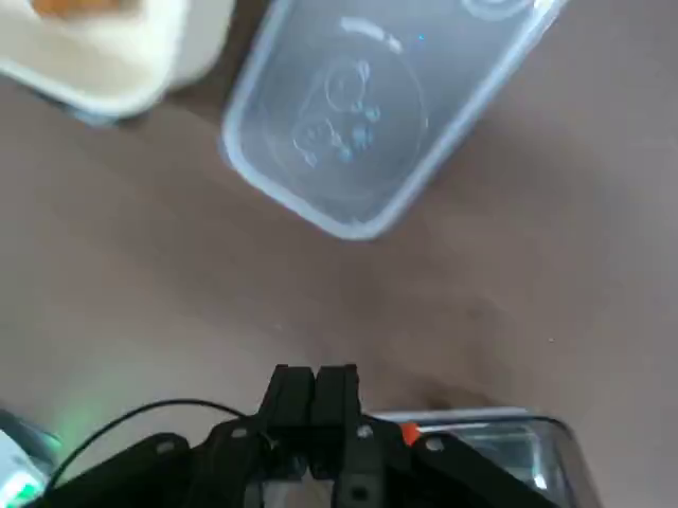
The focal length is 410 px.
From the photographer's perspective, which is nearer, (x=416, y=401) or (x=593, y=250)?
(x=593, y=250)

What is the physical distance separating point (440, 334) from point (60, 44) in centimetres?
26.1

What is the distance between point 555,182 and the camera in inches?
8.71

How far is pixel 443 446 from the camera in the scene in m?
0.096

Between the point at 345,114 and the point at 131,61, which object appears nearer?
the point at 131,61

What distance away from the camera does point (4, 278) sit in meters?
0.334

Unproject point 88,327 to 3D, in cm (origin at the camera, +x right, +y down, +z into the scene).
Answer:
(-21.6, 5.9, 34.7)

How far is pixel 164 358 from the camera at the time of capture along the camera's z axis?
35.0 cm

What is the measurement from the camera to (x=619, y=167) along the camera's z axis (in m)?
0.212

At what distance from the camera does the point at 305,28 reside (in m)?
0.205

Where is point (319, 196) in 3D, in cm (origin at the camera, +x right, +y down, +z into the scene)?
(-1.4, -3.8, 24.9)

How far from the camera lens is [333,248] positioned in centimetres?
26.6

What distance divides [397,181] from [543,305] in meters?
0.125

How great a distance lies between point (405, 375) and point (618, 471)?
18.9 centimetres

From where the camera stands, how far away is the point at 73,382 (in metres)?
0.390

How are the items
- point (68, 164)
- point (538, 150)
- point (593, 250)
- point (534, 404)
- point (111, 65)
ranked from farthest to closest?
1. point (534, 404)
2. point (68, 164)
3. point (593, 250)
4. point (538, 150)
5. point (111, 65)

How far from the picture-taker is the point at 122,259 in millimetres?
303

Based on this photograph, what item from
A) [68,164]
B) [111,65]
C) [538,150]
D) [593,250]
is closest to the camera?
[111,65]

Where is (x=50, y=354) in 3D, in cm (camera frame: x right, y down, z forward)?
(-26.9, 8.8, 37.4)

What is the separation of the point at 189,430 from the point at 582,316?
0.356 metres

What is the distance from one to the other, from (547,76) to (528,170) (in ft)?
0.155

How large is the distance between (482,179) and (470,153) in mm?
16

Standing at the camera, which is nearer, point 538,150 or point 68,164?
point 538,150
